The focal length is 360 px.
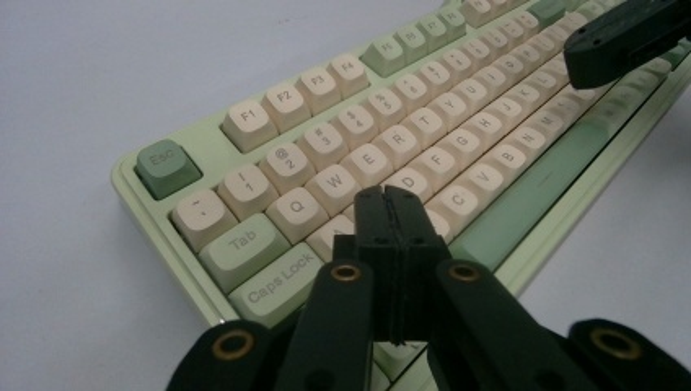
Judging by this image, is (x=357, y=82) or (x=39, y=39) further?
(x=39, y=39)

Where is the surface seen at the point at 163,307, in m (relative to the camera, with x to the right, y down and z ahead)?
(-0.072, 0.044, 0.139)

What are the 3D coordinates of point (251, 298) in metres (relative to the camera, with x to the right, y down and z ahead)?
(-0.030, 0.033, 0.113)

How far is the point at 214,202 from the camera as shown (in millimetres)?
127

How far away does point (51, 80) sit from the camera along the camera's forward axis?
207mm

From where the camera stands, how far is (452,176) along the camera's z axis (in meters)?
0.15

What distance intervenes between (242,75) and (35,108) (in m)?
0.11

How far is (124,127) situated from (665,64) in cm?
32.4

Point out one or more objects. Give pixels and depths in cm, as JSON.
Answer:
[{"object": "keyboard", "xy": [391, 123], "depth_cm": 16.6}]

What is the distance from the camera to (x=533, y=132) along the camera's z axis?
171mm

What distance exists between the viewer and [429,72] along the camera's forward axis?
183mm

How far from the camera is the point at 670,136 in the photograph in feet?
0.73

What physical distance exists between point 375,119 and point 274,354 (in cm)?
12.2

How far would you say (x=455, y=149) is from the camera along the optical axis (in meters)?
0.16

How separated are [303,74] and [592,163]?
0.478ft

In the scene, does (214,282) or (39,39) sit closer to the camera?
(214,282)

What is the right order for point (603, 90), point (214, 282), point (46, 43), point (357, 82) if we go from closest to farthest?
point (214, 282)
point (357, 82)
point (603, 90)
point (46, 43)

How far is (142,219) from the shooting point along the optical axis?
0.424 ft
